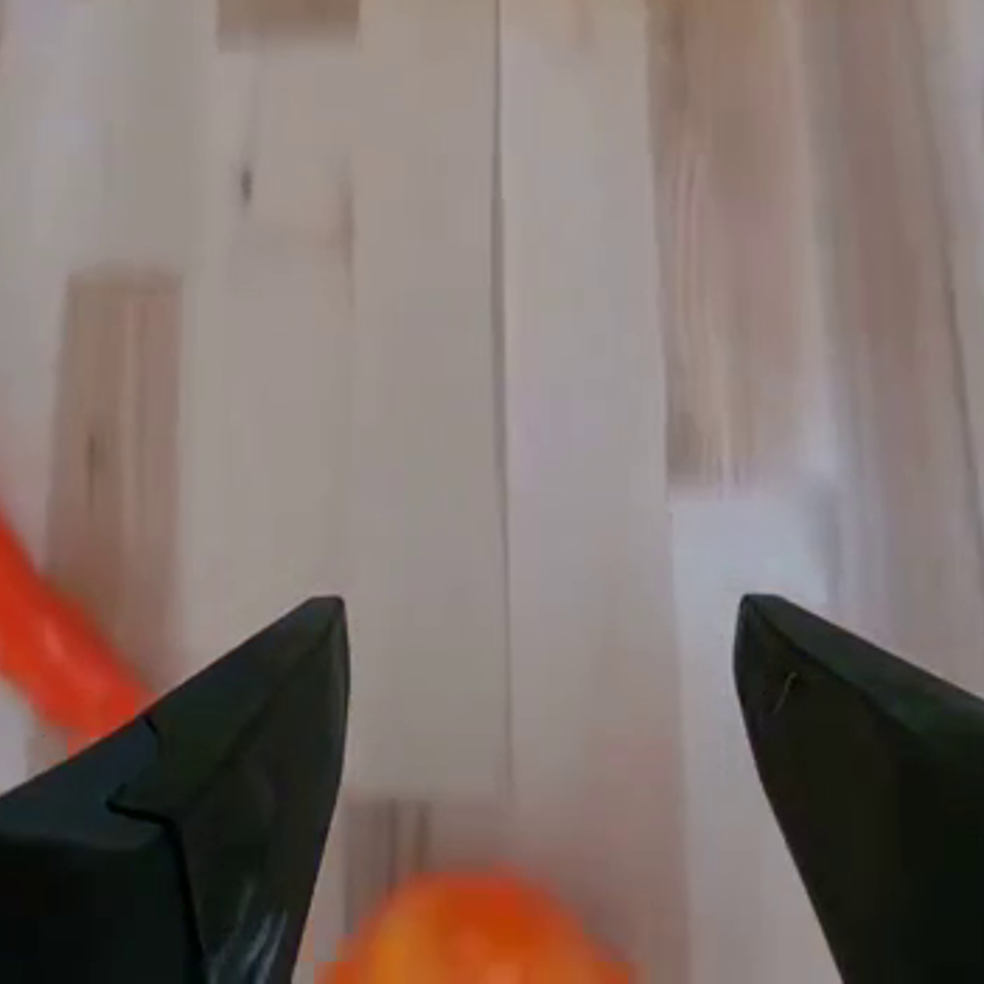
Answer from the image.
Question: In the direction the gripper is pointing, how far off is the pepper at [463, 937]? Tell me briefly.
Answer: 50 mm from the fingertips.

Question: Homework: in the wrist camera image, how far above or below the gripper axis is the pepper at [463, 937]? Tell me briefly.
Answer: 102 mm down in the tool frame.

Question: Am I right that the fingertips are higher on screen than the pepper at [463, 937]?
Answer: Yes.

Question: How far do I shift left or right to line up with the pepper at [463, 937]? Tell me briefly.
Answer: Roughly 9 mm to the left for the pepper at [463, 937].

